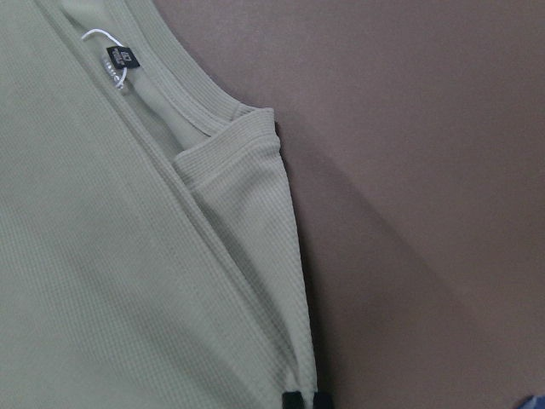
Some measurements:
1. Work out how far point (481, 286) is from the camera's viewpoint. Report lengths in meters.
0.191
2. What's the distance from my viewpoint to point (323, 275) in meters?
0.202
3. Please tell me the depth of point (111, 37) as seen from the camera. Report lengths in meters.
0.236
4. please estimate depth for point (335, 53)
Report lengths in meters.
0.217
